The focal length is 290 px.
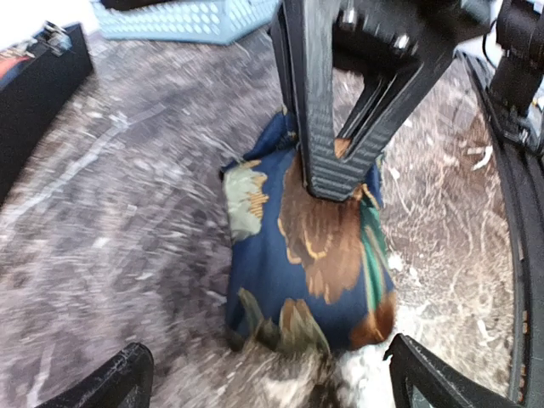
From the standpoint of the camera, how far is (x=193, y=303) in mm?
140

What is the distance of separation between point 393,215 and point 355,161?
3.67 inches

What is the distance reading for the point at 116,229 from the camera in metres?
0.166

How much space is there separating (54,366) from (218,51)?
364mm

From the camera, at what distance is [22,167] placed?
0.199m

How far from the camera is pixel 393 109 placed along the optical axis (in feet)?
0.310

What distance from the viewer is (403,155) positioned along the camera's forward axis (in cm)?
21.1

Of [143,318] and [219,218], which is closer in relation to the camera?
[143,318]

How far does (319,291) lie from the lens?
82mm

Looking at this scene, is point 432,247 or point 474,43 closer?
point 432,247

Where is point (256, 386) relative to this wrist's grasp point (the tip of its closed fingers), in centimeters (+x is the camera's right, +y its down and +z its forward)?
(-0.6, 2.8, 2.2)

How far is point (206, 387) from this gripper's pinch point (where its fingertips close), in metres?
0.046

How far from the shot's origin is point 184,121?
236 millimetres

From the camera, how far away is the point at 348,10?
7.8 centimetres

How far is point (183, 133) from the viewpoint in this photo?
22.4 cm

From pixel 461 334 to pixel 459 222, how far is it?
80 mm

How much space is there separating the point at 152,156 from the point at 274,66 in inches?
7.07

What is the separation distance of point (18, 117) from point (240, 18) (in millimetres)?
300

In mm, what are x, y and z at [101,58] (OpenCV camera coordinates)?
(-244, -220, 352)

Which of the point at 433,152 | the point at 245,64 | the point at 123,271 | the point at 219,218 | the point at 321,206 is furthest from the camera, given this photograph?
the point at 245,64

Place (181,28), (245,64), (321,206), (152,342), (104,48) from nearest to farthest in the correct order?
1. (321,206)
2. (152,342)
3. (245,64)
4. (181,28)
5. (104,48)

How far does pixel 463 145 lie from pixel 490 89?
15.7 cm

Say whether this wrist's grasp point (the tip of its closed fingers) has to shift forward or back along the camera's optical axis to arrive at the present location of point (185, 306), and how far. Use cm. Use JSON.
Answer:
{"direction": "forward", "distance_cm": 4.6}

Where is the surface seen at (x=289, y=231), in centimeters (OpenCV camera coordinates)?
(0.7, 0.8, 8.6)

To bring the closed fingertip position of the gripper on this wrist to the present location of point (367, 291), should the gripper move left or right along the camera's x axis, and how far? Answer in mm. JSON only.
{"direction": "right", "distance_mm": 28}

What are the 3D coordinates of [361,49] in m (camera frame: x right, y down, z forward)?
(0.037, -0.059, 0.096)

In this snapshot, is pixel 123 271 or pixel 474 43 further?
pixel 474 43
